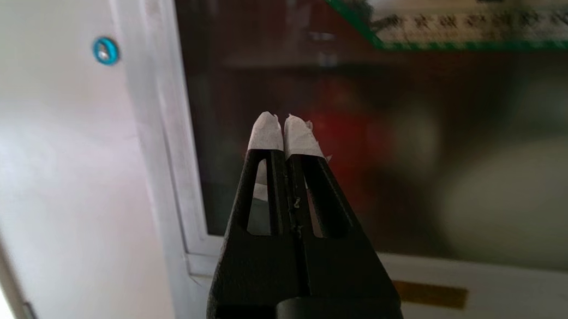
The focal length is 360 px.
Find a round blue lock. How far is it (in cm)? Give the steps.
Pixel: (105, 50)
Edges: (105, 37), (105, 64)
Apparent span = 64 − 37 = 27 px
Real span ≈ 4.8 cm
Depth = focal length × real span / apparent span = 360 × 4.8 / 27 = 64.0 cm
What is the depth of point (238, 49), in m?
0.378
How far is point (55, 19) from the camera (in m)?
0.651
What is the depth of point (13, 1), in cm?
65.9
